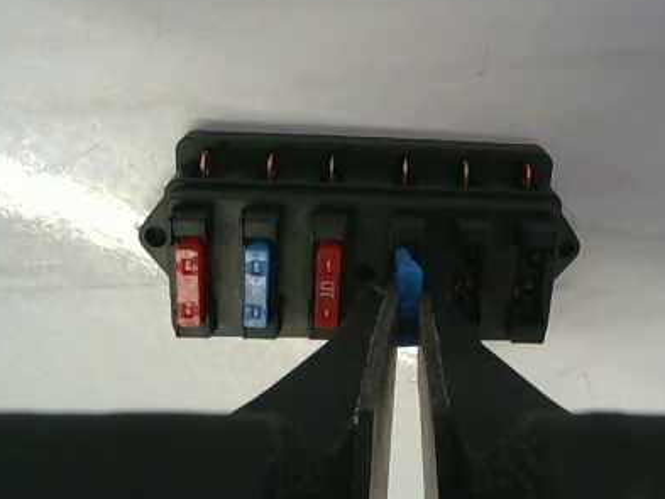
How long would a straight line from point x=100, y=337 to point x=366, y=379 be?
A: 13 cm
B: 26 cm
A

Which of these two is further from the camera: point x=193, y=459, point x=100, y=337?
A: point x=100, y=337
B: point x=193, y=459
A

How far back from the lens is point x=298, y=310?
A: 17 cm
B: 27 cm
A

